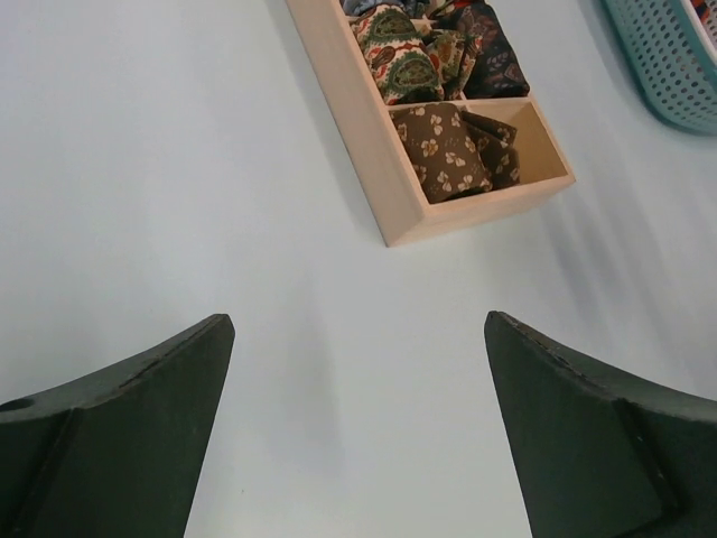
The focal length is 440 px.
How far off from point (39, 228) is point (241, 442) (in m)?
0.157

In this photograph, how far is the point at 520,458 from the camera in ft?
0.390

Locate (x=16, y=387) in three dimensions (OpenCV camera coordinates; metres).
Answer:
(-0.165, 0.054, 0.204)

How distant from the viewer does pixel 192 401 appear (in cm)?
11.5

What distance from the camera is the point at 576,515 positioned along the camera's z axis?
88 mm

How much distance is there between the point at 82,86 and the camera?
0.861 feet

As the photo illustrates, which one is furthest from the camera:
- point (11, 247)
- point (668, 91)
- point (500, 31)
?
point (668, 91)

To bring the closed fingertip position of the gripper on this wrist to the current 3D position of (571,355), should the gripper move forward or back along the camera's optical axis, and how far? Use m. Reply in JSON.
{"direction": "back", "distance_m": 0.045}

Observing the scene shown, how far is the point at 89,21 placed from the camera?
0.910ft

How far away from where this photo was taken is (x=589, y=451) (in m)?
0.083

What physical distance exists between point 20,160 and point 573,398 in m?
0.287

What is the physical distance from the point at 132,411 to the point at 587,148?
495 mm

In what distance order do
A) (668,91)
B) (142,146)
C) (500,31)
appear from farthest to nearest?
(668,91), (500,31), (142,146)

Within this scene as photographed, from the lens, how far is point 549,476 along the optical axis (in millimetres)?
100

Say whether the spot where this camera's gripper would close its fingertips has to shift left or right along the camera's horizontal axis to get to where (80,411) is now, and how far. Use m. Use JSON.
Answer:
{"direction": "left", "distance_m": 0.045}

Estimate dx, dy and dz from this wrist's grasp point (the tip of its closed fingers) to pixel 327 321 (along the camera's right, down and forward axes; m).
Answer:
(-0.021, 0.013, 0.129)

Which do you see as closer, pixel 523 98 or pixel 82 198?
pixel 82 198

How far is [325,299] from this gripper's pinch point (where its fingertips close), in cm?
13.5

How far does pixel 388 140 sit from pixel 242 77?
0.120 m

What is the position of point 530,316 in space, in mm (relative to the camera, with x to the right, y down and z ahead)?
(134, 35, 349)

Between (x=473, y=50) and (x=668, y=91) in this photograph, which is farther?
(x=668, y=91)

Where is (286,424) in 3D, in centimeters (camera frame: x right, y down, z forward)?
(-4.4, 8.6, 24.8)

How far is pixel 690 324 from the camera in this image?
43.5 centimetres

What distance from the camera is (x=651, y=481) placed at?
6.5 cm

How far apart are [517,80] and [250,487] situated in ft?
1.067

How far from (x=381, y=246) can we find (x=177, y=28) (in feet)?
0.687

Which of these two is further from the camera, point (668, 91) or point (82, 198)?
point (668, 91)
